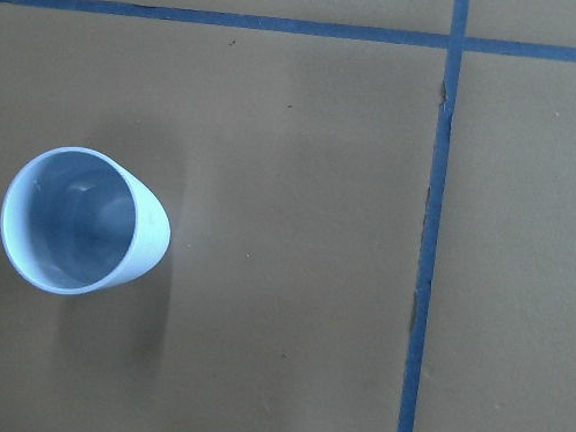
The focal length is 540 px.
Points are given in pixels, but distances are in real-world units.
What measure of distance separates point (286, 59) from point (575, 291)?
25.4cm

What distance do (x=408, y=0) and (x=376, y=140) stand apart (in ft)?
0.35

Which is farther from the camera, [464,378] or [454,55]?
[454,55]

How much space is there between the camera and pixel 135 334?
37.8cm

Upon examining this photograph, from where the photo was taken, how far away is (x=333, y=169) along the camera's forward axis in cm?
38.4

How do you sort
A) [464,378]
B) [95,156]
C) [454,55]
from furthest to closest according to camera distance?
[454,55], [464,378], [95,156]

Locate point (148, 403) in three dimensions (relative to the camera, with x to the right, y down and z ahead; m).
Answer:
(-0.098, 0.133, 0.372)

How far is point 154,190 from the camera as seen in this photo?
388 mm

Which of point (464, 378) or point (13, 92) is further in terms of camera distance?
point (13, 92)

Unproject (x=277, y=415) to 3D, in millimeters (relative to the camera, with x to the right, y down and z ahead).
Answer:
(-7, 137, 367)

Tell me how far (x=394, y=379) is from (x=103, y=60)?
314 millimetres

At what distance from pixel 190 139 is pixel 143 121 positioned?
0.129 ft

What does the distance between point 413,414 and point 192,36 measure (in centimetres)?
31.1

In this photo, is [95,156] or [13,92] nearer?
[95,156]

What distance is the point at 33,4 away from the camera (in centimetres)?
41.0

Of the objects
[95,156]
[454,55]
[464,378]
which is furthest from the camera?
[454,55]

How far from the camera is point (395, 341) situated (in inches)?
14.52

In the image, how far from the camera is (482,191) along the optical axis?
0.38 meters

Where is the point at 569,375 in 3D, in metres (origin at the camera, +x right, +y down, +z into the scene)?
(0.184, 0.105, 0.361)

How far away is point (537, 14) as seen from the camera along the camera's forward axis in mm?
388

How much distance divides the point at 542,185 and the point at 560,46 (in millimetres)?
99

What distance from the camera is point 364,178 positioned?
0.38 m

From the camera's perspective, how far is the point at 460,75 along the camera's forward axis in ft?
1.27
